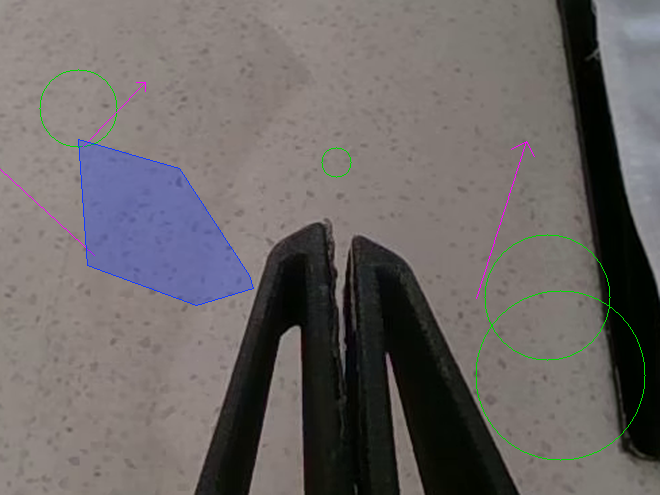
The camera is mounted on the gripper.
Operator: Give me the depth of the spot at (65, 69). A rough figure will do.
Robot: about 40 centimetres
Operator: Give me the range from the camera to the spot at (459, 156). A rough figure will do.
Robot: about 39 centimetres
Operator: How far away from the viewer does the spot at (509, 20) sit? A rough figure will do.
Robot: about 44 centimetres
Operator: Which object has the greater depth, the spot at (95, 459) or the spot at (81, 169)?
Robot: the spot at (81, 169)
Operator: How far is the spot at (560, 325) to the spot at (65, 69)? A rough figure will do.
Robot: about 25 centimetres
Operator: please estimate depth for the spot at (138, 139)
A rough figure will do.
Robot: about 38 centimetres
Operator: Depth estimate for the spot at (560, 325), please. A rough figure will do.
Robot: about 35 centimetres
